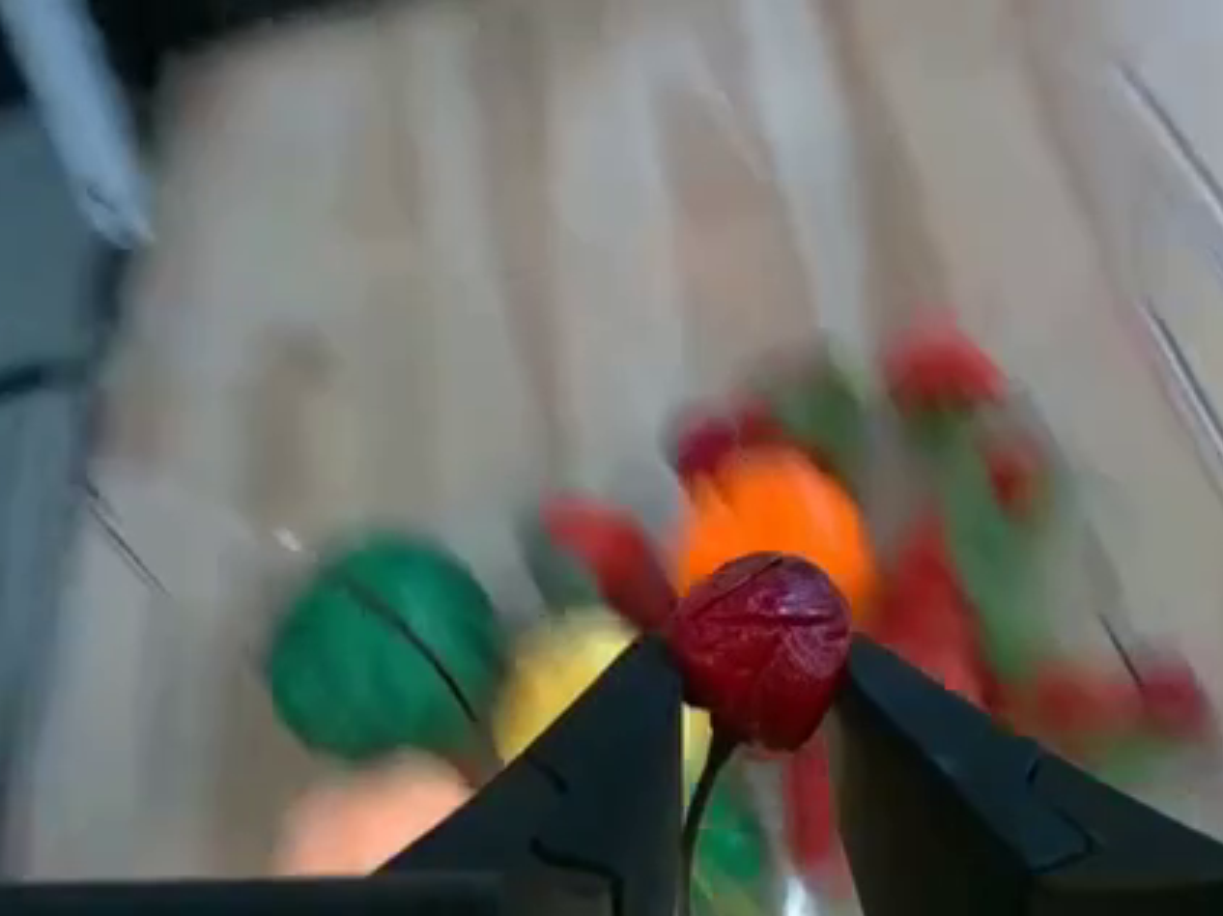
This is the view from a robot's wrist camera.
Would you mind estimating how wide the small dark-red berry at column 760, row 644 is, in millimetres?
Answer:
I'd estimate 19 mm.
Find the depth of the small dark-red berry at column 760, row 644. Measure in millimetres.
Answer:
The depth is 98 mm.
